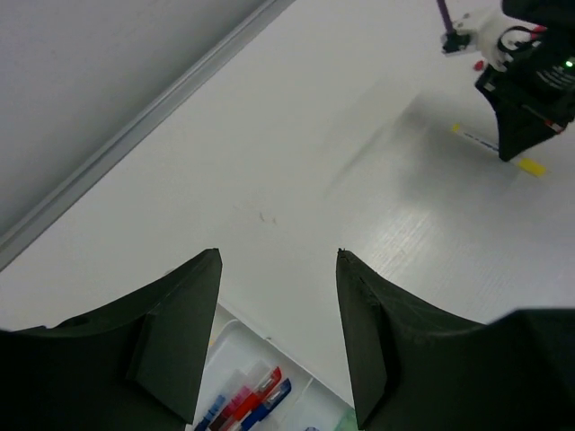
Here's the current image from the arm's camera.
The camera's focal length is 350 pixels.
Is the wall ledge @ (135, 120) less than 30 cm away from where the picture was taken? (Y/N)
N.
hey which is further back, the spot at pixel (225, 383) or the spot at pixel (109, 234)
The spot at pixel (109, 234).
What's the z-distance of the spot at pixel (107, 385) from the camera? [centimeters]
6.2 cm.
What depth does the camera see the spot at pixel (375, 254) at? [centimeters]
41.8 cm.
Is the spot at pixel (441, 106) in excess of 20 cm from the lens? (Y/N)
Y.
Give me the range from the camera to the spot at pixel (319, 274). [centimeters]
41.6 cm.
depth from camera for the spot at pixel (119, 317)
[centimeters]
7.9 cm.
